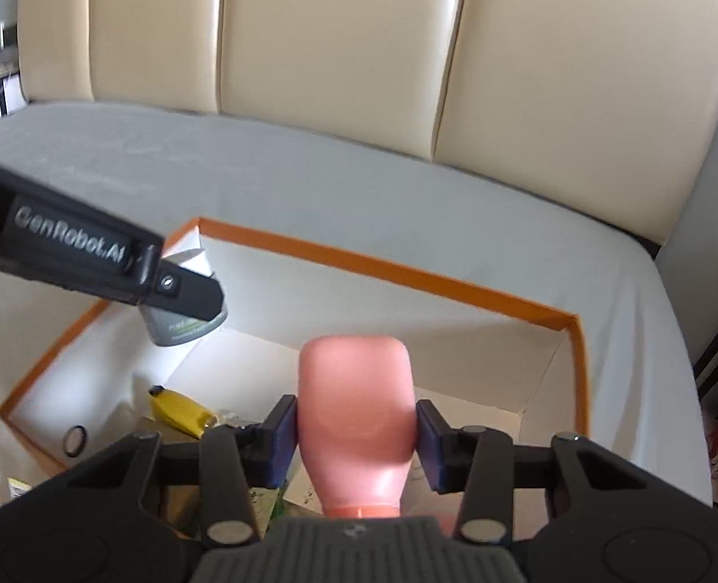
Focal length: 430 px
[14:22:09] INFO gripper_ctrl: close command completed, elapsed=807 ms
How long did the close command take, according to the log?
807 ms
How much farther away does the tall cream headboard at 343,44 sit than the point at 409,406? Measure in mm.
By about 544 mm.
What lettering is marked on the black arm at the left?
GenRobot.AI
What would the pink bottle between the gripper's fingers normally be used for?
holding a liquid
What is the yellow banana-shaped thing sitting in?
an open box with an orange rim
